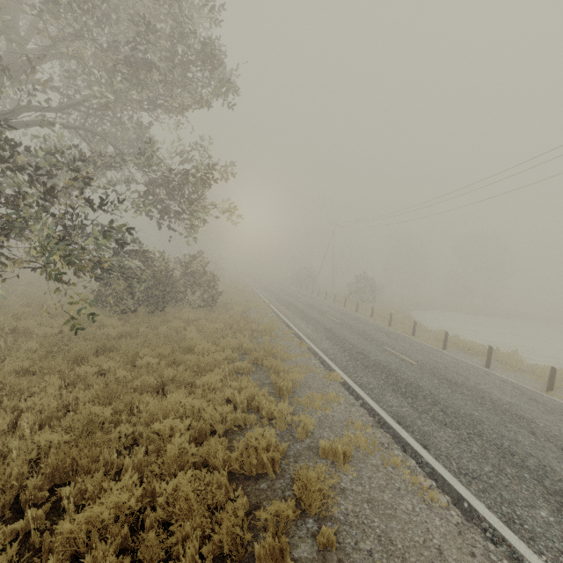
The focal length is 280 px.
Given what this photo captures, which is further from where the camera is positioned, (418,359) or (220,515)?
(418,359)

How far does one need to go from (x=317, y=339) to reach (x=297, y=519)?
375 inches

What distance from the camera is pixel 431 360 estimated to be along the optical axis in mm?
12078

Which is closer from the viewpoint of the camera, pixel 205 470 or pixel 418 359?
pixel 205 470

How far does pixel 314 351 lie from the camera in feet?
38.6

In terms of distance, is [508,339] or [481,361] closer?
[481,361]

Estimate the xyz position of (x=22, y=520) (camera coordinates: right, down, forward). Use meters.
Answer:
(-3.24, 2.98, 3.52)

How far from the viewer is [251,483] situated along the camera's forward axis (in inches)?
181

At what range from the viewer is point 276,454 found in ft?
15.7

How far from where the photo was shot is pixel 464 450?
5.81 metres

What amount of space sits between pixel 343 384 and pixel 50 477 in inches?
279

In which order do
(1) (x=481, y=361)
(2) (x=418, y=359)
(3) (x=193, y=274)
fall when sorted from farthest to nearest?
(3) (x=193, y=274)
(1) (x=481, y=361)
(2) (x=418, y=359)

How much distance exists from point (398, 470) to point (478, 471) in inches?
57.1

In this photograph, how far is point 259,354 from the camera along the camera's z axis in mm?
9938

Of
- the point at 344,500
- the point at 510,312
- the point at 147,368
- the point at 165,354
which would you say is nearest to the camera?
the point at 344,500

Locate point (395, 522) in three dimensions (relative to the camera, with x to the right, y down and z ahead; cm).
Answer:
(168, 356, 414)

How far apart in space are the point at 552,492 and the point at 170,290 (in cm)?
1512

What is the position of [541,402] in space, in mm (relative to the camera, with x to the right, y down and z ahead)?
(8268, 3847, 8953)

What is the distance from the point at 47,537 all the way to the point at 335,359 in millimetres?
8985

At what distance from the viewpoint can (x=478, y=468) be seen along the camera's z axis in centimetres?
531

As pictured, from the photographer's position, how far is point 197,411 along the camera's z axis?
20.8 feet

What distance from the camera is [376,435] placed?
20.9 feet
